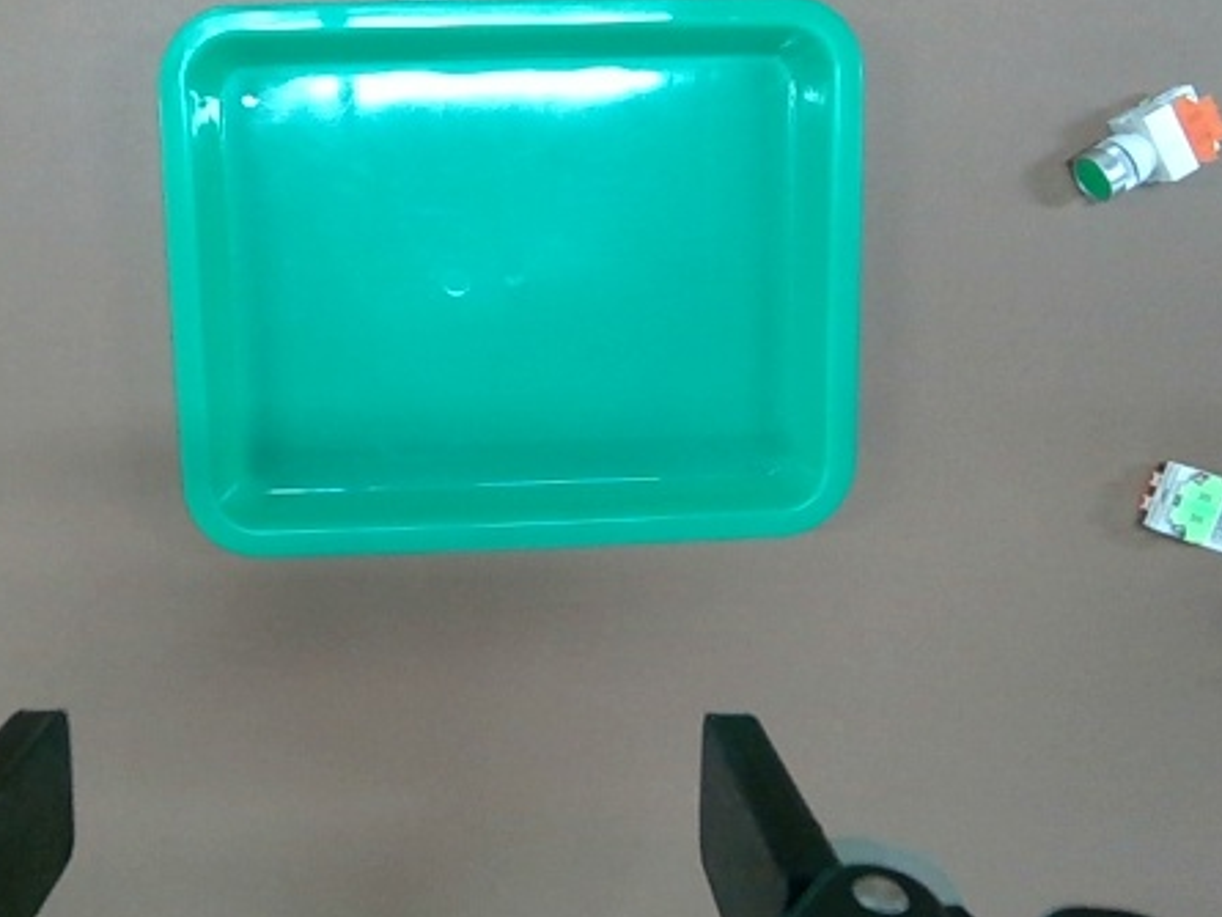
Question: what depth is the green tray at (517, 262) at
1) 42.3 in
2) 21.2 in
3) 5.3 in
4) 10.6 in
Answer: 2

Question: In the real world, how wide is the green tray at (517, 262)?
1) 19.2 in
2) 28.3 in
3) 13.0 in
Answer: 3

